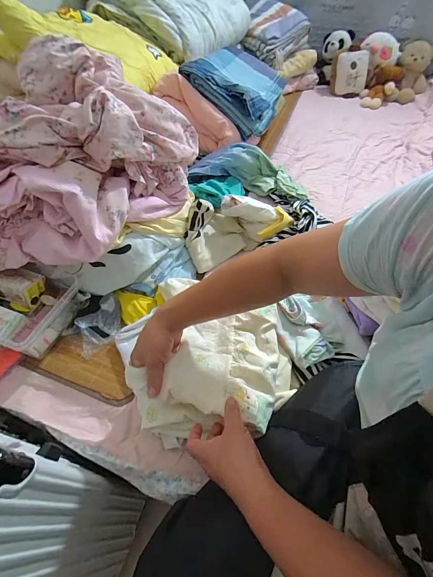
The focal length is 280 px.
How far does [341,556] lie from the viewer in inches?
9.95

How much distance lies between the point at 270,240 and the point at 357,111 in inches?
44.46

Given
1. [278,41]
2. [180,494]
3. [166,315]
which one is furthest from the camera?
[278,41]

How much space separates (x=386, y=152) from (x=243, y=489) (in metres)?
1.223

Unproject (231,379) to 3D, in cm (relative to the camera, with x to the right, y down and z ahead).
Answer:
(2.7, 14.2, 45.5)

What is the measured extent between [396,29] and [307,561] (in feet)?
6.583

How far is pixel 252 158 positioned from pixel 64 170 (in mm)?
537

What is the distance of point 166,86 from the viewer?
0.777 meters

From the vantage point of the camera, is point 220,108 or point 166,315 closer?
point 166,315

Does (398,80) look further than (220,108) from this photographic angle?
Yes

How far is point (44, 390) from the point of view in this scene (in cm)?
56.5

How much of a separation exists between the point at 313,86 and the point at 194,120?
38.49 inches

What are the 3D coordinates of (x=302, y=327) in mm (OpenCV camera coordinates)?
(170, 74, 548)

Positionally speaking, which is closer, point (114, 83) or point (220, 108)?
point (114, 83)

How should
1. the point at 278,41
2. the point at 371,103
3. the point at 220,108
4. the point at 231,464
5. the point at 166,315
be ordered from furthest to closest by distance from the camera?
the point at 371,103, the point at 278,41, the point at 220,108, the point at 166,315, the point at 231,464

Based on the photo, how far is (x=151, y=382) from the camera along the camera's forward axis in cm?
43.0

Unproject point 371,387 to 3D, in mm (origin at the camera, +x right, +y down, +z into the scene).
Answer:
(170, 107, 304)

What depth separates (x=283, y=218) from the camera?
68.1 cm

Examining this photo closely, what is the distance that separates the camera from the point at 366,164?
980 mm

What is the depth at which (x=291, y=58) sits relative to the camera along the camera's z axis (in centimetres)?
125.4

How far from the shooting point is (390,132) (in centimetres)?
113.0

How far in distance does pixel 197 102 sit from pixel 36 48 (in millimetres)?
402

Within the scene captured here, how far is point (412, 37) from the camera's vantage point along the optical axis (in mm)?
1269
